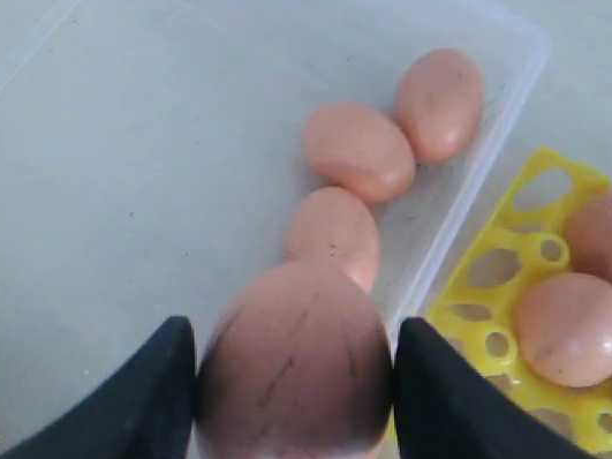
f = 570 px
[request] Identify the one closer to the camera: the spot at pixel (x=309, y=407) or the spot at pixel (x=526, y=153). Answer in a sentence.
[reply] The closer one is the spot at pixel (x=309, y=407).
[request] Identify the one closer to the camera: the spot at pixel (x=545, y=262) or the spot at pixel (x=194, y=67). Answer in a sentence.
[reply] The closer one is the spot at pixel (x=545, y=262).
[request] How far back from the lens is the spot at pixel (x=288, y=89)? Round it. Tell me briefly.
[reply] Maybe 30 centimetres.
